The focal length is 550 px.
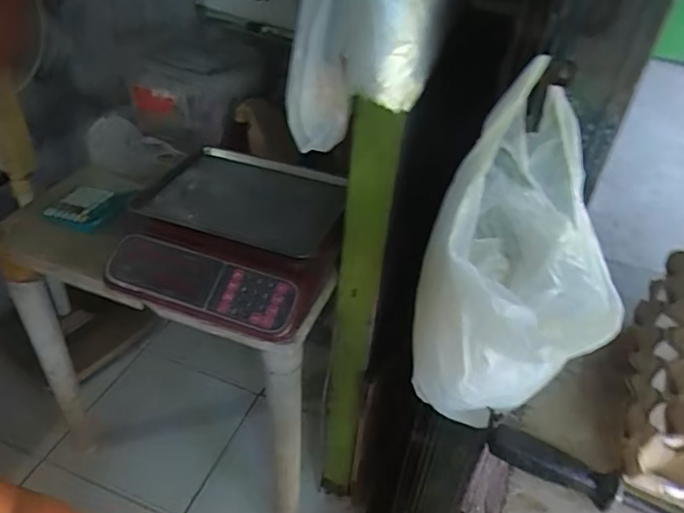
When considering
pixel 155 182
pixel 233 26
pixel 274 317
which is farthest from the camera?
pixel 233 26

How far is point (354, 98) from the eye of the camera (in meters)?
0.592

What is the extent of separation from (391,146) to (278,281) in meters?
0.256

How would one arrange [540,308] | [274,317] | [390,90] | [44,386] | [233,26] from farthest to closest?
[44,386] → [233,26] → [274,317] → [390,90] → [540,308]

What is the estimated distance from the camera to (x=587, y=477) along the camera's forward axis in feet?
1.760

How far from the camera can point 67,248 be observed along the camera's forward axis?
0.922 meters

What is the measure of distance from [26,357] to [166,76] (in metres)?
0.955

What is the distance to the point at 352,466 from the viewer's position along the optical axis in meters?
1.236

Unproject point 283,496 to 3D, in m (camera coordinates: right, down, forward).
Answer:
(-0.119, 0.491, 1.130)

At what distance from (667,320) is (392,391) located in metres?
0.529

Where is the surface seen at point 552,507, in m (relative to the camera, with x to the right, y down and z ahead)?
(0.207, 0.247, 0.544)

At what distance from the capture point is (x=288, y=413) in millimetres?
937

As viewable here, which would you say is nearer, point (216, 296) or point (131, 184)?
point (216, 296)

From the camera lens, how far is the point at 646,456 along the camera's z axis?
52.2cm

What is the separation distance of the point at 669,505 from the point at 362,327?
1.764ft

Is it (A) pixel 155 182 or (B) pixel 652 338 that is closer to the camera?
(B) pixel 652 338

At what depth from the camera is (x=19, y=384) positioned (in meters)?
1.568

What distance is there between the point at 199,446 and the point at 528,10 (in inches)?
50.38

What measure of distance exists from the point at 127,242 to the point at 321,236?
0.312 m

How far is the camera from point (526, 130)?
0.581 meters

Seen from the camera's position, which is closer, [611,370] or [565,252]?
[565,252]

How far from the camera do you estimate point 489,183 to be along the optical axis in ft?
1.949

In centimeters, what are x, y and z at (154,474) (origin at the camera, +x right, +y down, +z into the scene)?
(-48.4, 56.1, 142.6)
